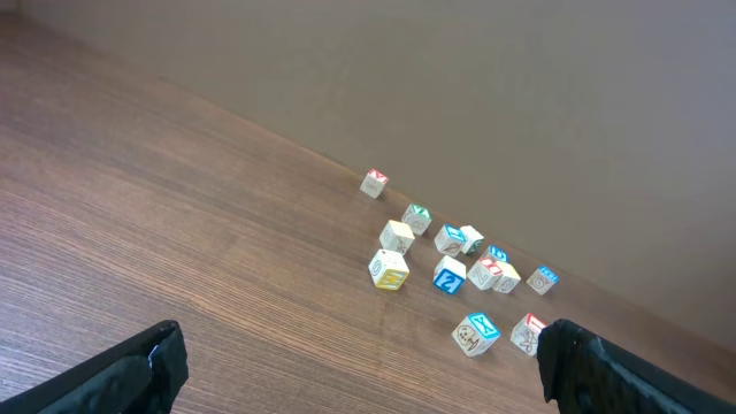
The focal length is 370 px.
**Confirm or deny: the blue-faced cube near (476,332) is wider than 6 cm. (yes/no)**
no

